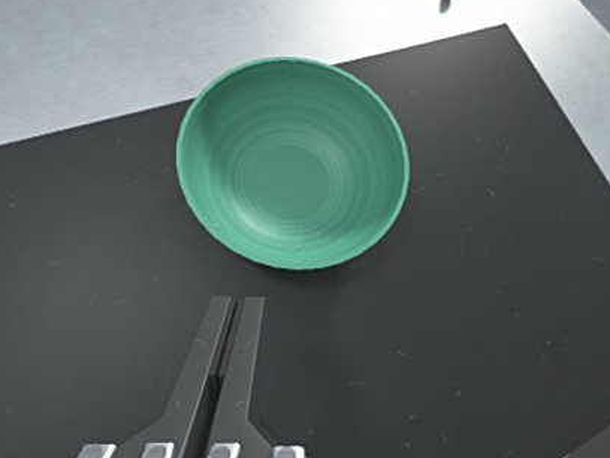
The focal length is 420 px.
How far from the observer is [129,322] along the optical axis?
11.34 inches

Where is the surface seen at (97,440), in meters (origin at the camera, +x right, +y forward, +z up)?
(-0.123, 0.269, -0.126)

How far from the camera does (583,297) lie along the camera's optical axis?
341 mm

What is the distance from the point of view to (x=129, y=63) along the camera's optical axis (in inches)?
13.44

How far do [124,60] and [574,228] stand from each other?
413mm

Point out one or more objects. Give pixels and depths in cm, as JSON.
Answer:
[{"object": "bowl", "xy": [292, 162], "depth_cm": 33.2}]

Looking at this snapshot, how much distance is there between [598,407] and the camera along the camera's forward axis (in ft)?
1.040

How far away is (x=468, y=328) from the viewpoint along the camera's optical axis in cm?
31.9

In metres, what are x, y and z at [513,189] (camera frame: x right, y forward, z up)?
(0.188, 0.360, 0.036)

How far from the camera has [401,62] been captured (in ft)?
1.248

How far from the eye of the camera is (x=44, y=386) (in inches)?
10.71

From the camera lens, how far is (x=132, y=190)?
0.312m
